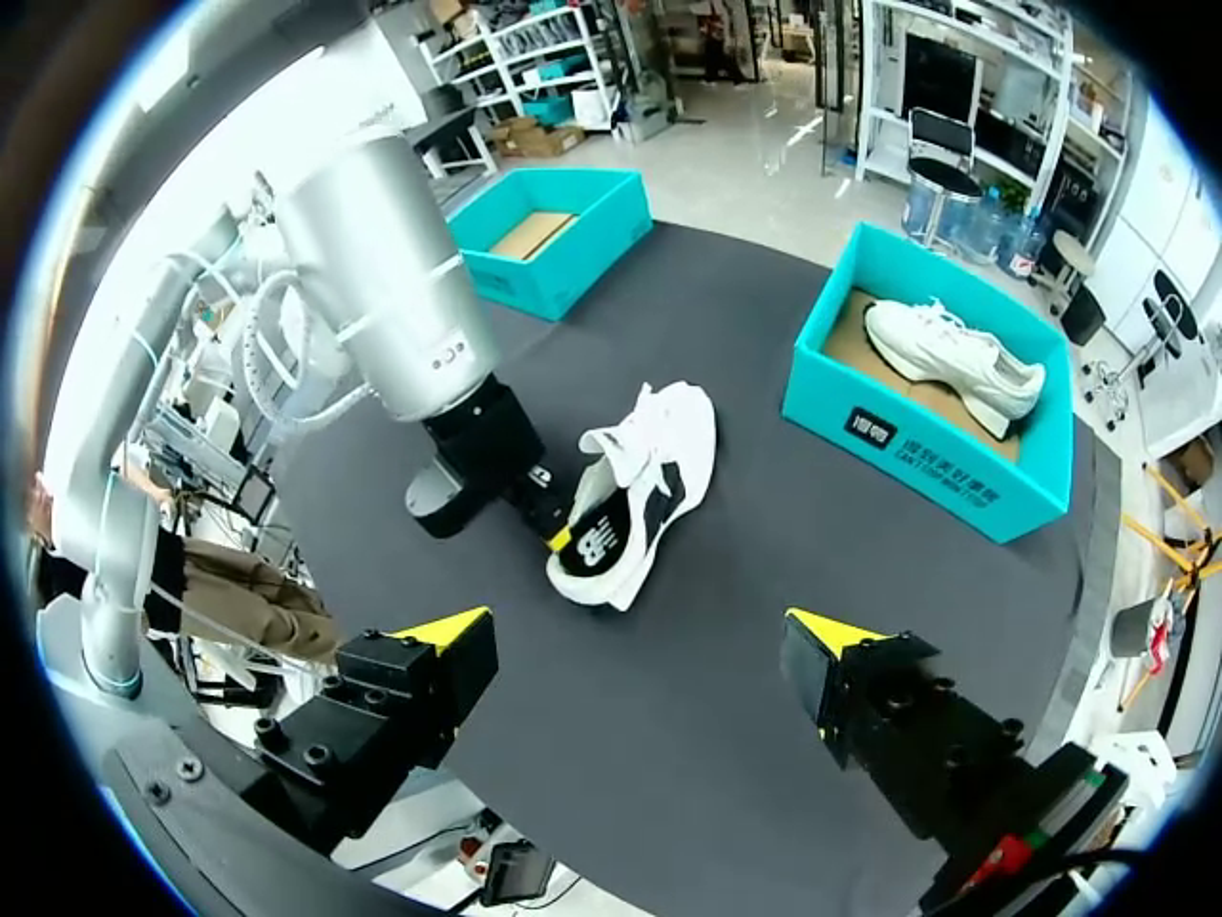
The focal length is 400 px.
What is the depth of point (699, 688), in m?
0.40
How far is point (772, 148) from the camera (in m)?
2.14
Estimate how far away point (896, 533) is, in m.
0.41
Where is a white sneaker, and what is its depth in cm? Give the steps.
Location: (655, 453)
Endpoints: (581, 479), (692, 508)
Span in the image = √((692 - 581)² + (508 - 479)²) = 115 px
Real span ≈ 13.3 cm
Depth = focal length · real span / span in the image = 400 · 13.3 / 115 = 46.3 cm
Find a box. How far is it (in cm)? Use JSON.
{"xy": [604, 199], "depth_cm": 56.0}
